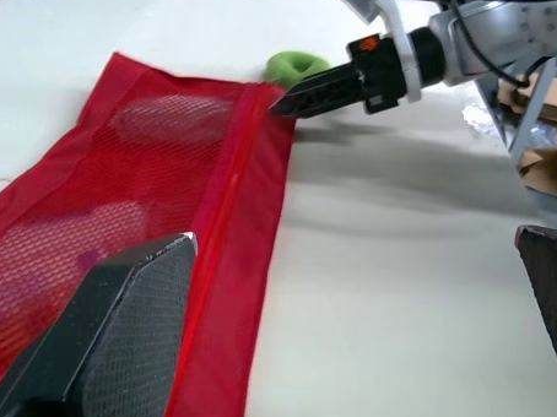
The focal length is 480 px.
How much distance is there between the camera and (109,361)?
2.55 inches

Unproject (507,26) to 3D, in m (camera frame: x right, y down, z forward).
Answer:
(0.171, -0.136, 0.344)

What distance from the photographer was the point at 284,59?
0.449m

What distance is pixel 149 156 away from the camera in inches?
13.69

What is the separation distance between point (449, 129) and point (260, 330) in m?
0.270

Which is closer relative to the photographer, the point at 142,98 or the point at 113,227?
the point at 113,227

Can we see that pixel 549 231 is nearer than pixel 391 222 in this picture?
Yes

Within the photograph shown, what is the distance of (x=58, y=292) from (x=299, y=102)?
0.218 meters

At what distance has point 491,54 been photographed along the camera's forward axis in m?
0.354

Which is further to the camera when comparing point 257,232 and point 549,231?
point 257,232

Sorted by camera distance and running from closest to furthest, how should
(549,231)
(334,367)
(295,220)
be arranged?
1. (549,231)
2. (334,367)
3. (295,220)

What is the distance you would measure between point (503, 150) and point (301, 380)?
0.283 m

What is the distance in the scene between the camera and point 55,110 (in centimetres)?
40.8

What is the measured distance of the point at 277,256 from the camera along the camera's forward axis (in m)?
0.299

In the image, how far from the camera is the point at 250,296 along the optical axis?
0.873 ft

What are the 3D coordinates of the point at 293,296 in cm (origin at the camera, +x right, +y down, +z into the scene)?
(0.9, 5.0, 27.6)

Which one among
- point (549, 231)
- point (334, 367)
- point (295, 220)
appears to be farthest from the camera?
point (295, 220)

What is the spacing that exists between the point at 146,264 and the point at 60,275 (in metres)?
0.203

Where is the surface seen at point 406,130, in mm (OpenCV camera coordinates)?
(113, -68, 417)

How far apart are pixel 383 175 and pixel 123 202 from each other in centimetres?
18.8

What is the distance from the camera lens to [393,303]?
27.5 cm

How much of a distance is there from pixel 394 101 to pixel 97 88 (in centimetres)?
24.8

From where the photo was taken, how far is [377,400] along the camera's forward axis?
23.2cm
